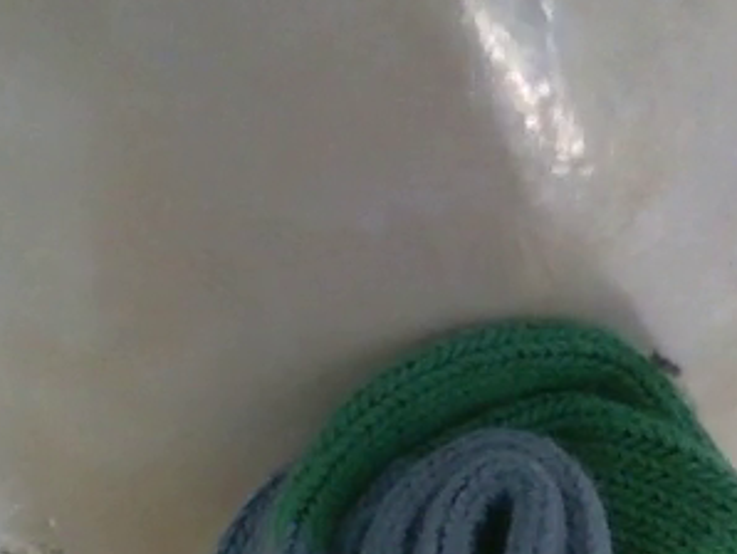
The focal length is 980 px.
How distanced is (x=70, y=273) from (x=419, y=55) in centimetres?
3.0

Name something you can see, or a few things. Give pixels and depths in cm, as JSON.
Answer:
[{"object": "blue-grey sock", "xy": [476, 552], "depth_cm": 6.8}]

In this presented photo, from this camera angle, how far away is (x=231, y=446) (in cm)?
8.6

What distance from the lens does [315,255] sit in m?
0.07

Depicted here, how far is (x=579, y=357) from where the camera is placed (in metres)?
0.08

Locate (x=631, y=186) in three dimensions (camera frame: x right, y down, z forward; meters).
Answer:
(0.021, -0.007, 0.077)

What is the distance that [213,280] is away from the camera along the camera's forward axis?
75mm

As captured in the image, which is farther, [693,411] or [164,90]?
[693,411]

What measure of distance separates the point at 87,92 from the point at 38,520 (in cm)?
4.2

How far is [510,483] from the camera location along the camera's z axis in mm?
70

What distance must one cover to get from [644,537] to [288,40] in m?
0.05

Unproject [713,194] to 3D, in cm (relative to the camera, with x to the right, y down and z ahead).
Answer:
(2.8, -0.7, 7.9)

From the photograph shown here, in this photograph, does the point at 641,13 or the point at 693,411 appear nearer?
the point at 641,13

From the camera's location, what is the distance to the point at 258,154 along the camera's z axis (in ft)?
0.23

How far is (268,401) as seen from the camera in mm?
83

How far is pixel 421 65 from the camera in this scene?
0.221 ft

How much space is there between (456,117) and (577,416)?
2.7 cm
